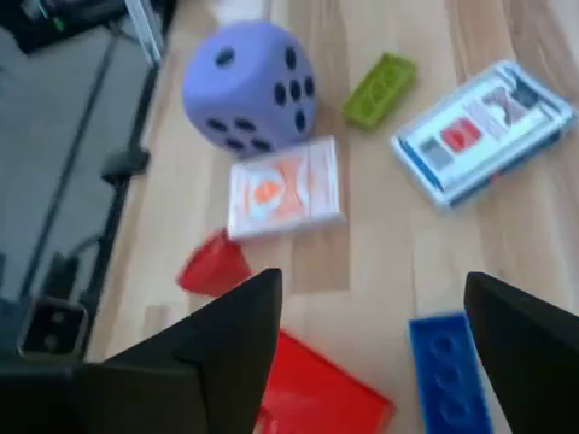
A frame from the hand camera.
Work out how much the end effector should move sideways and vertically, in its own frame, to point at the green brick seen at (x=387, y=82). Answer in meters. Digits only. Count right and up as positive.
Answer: (0.029, 0.047)
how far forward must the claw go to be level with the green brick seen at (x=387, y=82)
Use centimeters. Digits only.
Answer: 23.5
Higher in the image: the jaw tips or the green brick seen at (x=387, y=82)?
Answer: the green brick seen at (x=387, y=82)
